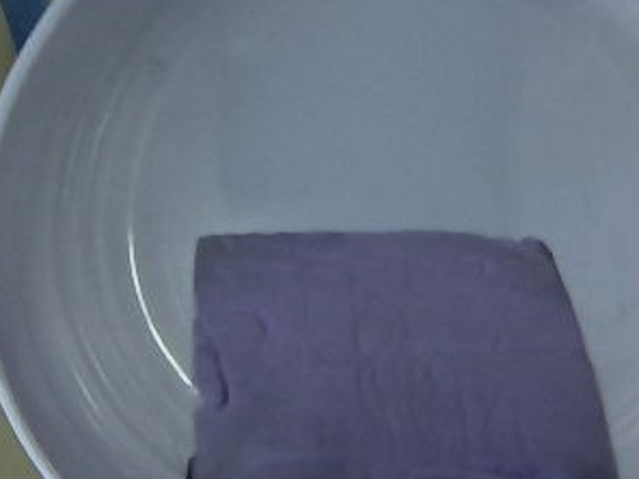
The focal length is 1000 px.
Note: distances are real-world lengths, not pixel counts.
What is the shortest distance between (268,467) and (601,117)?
141 mm

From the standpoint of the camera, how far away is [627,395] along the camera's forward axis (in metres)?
0.263

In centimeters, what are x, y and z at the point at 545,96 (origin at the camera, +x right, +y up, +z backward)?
(5.2, 3.3, -23.0)

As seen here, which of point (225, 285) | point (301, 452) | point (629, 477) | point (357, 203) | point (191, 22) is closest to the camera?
point (301, 452)

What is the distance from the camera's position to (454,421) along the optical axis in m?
0.132

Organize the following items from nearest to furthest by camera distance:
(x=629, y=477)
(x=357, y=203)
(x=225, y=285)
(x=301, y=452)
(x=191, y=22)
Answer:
(x=301, y=452)
(x=225, y=285)
(x=191, y=22)
(x=357, y=203)
(x=629, y=477)

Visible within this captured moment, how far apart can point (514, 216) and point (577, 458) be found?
11.8 centimetres

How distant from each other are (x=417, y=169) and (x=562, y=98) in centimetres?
3.7

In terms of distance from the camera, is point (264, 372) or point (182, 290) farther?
point (182, 290)

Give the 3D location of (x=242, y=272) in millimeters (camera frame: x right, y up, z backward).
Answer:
(-11, -5, -150)

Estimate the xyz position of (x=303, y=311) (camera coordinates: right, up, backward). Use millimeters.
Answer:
(-2, -10, -144)

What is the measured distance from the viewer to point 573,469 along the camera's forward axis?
12.9 cm

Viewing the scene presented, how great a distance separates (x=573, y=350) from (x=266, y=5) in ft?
0.361

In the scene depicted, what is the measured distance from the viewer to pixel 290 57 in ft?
0.727

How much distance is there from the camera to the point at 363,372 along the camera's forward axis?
0.448 feet

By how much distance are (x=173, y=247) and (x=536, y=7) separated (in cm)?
10.0

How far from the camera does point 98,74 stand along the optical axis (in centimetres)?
20.8

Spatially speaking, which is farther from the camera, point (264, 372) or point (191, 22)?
point (191, 22)

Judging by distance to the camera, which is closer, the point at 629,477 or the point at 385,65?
the point at 385,65

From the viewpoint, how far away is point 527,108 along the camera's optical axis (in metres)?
0.231

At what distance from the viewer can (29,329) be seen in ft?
0.742

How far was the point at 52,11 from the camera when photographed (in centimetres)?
19.0

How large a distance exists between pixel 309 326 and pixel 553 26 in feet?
0.375
